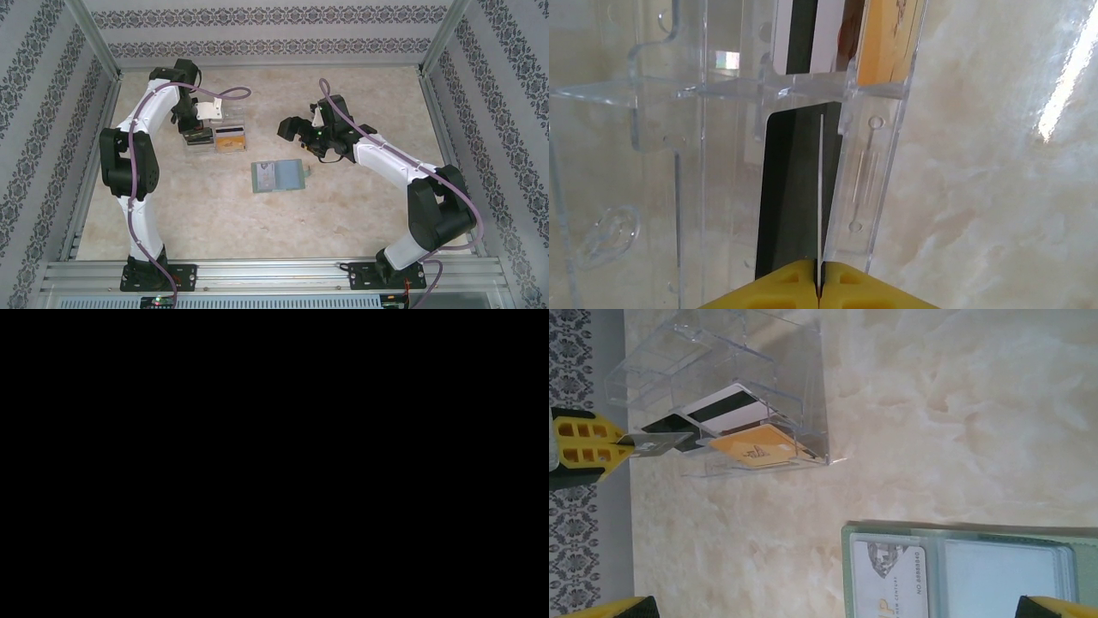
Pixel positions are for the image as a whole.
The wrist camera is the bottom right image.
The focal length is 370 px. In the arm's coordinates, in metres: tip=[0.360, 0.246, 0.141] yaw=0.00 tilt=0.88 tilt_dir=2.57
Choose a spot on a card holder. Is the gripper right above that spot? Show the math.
Card holder: at (1097, 565)
Where the gripper would land: (1016, 544)
Gap right in the image: about 0.032 m
Gap up in the image: about -0.006 m
Image right, in the arm's axes = (cos(yaw), sin(yaw)) = (cos(0.00), sin(0.00)) = (1.000, 0.000)
Image up, in the arm's axes = (-sin(yaw), cos(yaw)) = (0.000, 1.000)
Move = gap right * image right + gap up * image up = 0.032 * (1.000, 0.000) + (-0.006) * (0.000, 1.000) = (0.032, -0.006) m
New position = tip + move = (0.360, 0.246) + (0.032, -0.006) = (0.392, 0.240) m
Distance to move = sqrt(0.032^2 + (-0.006)^2) = 0.033 m
Lined up (within 0.02 m)? 0.033 >= 0.02, so no
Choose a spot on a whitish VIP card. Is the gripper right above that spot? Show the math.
Whitish VIP card: at (892, 613)
Where the gripper would land: (1016, 544)
Gap right in the image: about -0.073 m
Gap up in the image: about -0.054 m
Image right, in the arm's axes = (cos(yaw), sin(yaw)) = (cos(0.00), sin(0.00)) = (1.000, 0.000)
Image up, in the arm's axes = (-sin(yaw), cos(yaw)) = (0.000, 1.000)
Move = gap right * image right + gap up * image up = -0.073 * (1.000, 0.000) + (-0.054) * (0.000, 1.000) = (-0.073, -0.054) m
New position = tip + move = (0.360, 0.246) + (-0.073, -0.054) = (0.287, 0.192) m
Distance to move = sqrt((-0.073)^2 + (-0.054)^2) = 0.091 m
Lined up (within 0.02 m)? 0.091 >= 0.02, so no
